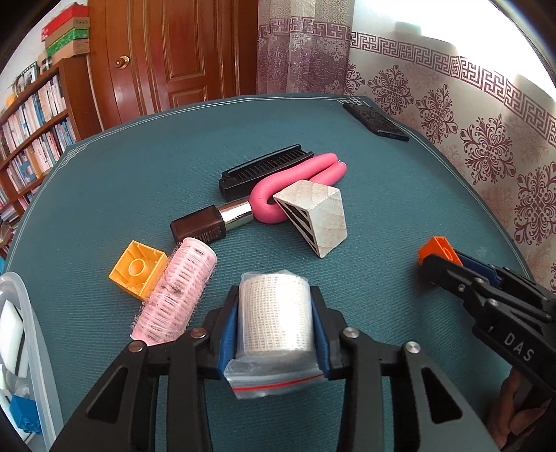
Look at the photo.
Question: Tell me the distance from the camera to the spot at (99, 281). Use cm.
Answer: 12.5

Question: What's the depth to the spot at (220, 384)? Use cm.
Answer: 9.4

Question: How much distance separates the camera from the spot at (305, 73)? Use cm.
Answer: 40.3

